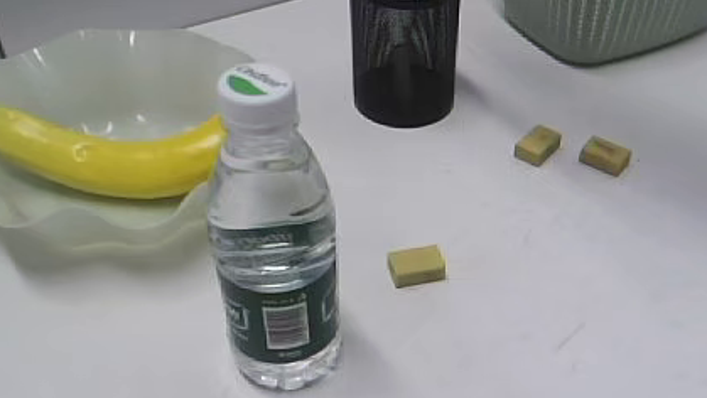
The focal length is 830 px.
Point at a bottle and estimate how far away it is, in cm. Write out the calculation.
Location: (274, 245)
Endpoints: (208, 229), (336, 224)
Apparent size = √((336 - 208)² + (229 - 224)²) = 128 px
True size ≈ 5.7 cm
Distance from the camera = focal length × true size / apparent size = 830 × 5.7 / 128 = 37.0 cm
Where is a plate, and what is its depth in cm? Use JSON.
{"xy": [71, 216], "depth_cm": 46.1}
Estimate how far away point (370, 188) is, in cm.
56.8
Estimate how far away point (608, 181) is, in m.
0.588
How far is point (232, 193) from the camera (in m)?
0.357
